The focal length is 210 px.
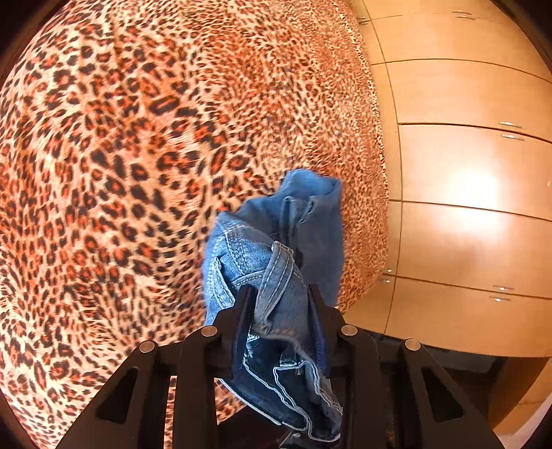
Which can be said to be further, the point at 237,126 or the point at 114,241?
the point at 237,126

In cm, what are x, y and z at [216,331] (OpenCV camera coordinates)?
(-2.5, 3.9, 7.8)

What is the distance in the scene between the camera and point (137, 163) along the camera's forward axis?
0.147m

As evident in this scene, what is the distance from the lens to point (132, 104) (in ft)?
0.430

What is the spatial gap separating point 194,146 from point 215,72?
0.325 feet

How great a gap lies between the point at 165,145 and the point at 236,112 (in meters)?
0.097

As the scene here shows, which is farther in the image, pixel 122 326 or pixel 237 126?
pixel 237 126

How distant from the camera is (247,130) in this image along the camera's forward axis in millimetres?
232

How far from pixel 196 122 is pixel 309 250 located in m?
0.184

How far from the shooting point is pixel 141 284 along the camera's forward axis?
0.527ft

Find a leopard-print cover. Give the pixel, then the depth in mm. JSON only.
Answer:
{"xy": [138, 138], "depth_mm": 144}

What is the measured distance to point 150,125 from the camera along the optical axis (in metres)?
0.149

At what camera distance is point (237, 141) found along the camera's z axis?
0.732ft

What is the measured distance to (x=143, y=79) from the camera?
13.0cm

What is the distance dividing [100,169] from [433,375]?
237 mm

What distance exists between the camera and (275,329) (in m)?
0.106

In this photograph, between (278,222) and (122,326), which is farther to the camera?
(278,222)

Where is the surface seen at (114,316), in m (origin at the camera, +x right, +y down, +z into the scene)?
(-0.148, 0.075, 0.140)
